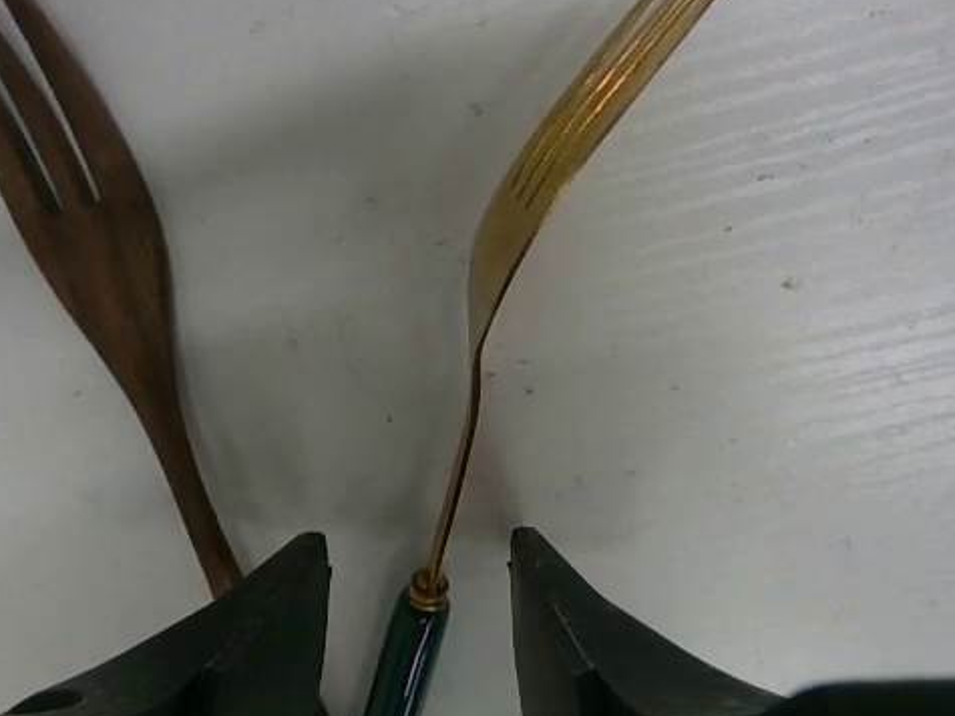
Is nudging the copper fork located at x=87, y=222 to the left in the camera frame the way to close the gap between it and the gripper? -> No
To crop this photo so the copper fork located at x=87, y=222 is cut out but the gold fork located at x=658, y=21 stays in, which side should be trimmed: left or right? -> Left
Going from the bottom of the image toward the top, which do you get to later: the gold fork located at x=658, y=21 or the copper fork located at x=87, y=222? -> The gold fork
